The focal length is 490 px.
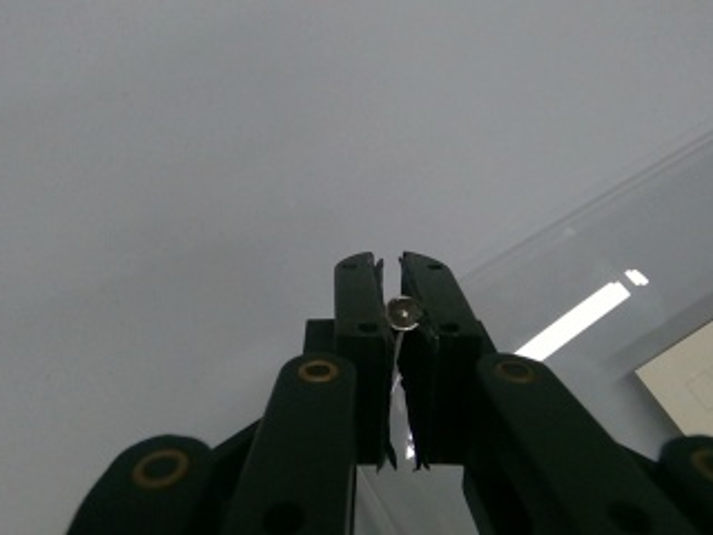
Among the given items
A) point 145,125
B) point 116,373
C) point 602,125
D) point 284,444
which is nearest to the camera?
point 284,444

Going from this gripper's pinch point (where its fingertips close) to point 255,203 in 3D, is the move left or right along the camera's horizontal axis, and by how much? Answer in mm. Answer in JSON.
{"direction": "left", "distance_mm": 42}

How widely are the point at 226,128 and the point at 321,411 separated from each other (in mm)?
143

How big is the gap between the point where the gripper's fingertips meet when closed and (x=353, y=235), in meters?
0.061

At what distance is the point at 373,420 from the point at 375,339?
0.014 metres

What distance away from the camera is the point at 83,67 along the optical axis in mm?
181

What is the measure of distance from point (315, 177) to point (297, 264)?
34mm

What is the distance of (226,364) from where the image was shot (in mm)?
153

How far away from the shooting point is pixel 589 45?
0.210 metres

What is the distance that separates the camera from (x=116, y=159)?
0.172 m

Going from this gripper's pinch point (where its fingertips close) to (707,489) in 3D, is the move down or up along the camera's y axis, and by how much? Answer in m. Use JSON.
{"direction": "down", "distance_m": 0.017}

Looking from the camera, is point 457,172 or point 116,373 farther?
point 457,172

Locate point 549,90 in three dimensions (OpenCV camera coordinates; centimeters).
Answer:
(7.9, -7.3, 20.0)

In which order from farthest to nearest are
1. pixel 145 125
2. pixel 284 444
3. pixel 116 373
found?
pixel 145 125
pixel 116 373
pixel 284 444

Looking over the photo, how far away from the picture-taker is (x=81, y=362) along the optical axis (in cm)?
14.9

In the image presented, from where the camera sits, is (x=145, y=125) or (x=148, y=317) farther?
(x=145, y=125)

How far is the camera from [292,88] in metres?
0.188

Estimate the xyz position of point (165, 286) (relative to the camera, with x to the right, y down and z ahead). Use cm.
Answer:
(-6.4, 0.6, 15.9)

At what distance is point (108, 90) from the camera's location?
0.179 meters

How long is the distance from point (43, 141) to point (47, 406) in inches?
3.72

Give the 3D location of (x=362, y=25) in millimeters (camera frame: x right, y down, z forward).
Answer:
(2, -100, 199)

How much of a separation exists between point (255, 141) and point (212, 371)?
85mm

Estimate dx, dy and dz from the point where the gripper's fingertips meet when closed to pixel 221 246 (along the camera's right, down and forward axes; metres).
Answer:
(-0.052, -0.015, 0.052)

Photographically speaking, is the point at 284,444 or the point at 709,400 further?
the point at 709,400

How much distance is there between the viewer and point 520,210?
0.595 feet

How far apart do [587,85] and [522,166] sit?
51mm

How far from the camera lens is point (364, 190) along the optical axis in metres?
0.177
